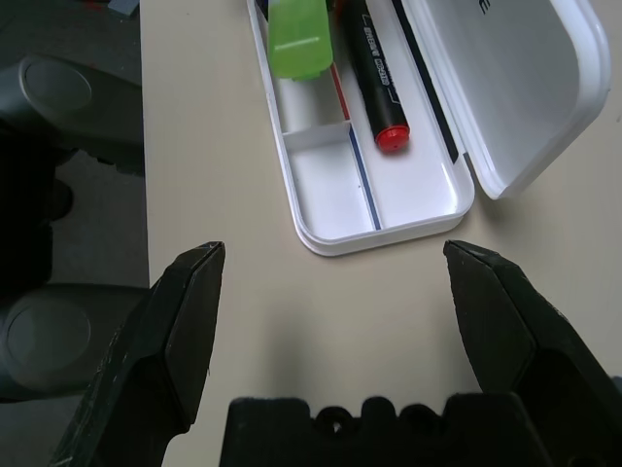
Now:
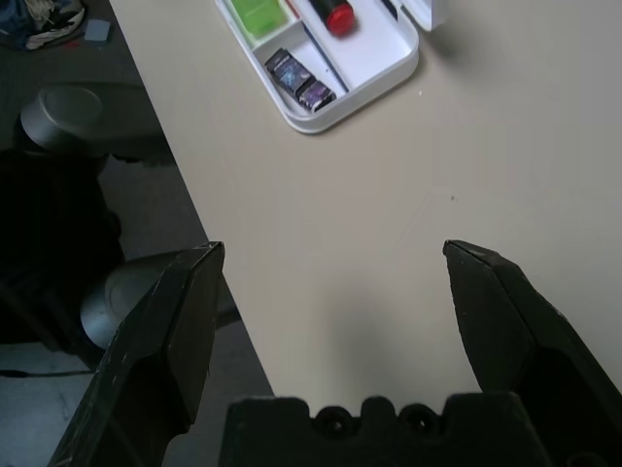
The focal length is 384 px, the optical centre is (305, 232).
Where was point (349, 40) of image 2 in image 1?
[394, 160]
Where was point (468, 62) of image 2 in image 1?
[517, 242]
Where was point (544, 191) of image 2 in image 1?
hidden
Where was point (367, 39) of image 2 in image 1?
[414, 168]
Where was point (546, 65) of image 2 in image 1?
[600, 281]
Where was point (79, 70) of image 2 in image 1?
[89, 32]
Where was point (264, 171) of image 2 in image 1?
[249, 279]
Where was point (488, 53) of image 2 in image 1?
[541, 241]
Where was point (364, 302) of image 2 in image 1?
out of view
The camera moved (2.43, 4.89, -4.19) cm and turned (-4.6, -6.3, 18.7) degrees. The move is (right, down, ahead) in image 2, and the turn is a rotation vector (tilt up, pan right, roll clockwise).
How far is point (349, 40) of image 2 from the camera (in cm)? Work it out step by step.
Same point in image 1: (394, 160)
Lens distortion: small
Corrected for the turn = (394, 160) rotated by (4.6, 6.3, -18.7) degrees = (407, 92)
Shift in x = 407 − 349 = 58 px
Pixels from centre = 407 − 305 = 102 px
Depth = (focal length × move right − pixels from centre × move ahead) / shift = (384 × 2.43 − 102 × (-4.19)) / 58 = (933.12 − (-427.38)) / 58 = 1360.5 / 58 = 23.5 cm
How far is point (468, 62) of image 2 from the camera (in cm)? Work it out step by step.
Same point in image 1: (517, 242)
Lens distortion: small
Corrected for the turn = (517, 242) rotated by (4.6, 6.3, -18.7) degrees = (563, 130)
Shift in x = 563 − 468 = 95 px
Pixels from centre = 563 − 305 = 258 px
Depth = (focal length × move right − pixels from centre × move ahead) / shift = (384 × 2.43 − 258 × (-4.19)) / 95 = (933.12 − (-1081.02)) / 95 = 2014.14 / 95 = 21.2 cm
